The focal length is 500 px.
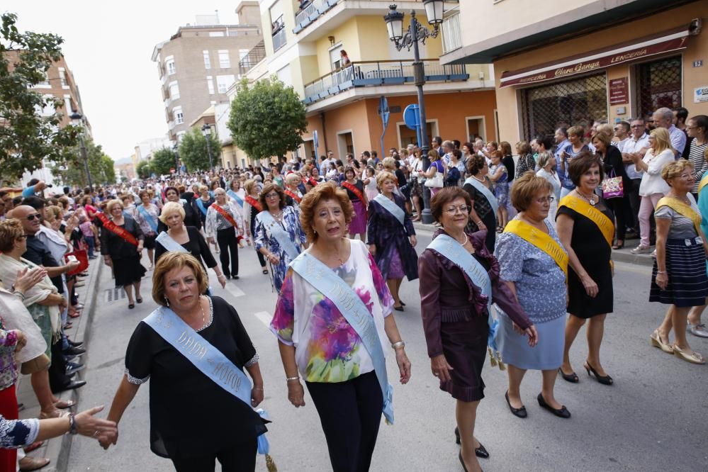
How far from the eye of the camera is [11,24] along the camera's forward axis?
6.83 meters

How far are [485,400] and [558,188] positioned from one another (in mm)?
4652

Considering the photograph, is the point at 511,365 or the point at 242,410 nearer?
the point at 242,410

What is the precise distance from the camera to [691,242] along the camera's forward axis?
4.05 m

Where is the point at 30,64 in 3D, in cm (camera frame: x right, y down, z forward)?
(-473, -250, 731)

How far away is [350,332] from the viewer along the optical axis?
103 inches

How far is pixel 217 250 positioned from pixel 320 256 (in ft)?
33.7

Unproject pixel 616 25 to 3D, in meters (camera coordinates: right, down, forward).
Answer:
(5.69, -4.56, 10.85)

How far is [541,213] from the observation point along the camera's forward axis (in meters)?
3.38

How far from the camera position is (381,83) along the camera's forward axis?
21387 millimetres

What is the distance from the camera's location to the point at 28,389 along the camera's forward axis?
528 cm

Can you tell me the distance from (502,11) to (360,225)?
721 cm

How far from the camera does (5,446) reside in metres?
2.11

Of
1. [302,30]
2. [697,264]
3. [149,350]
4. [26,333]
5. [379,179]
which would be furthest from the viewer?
[302,30]

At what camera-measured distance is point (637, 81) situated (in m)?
11.1

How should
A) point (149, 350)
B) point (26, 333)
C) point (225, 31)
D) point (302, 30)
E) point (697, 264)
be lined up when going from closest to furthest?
point (149, 350)
point (26, 333)
point (697, 264)
point (302, 30)
point (225, 31)

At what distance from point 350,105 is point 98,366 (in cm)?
1934

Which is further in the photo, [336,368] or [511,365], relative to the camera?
[511,365]

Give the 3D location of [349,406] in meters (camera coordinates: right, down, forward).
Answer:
(-0.03, 0.89, 2.61)

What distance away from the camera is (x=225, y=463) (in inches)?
104

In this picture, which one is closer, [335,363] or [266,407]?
[335,363]

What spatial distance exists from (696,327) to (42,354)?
5596 millimetres

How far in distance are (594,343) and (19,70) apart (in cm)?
813
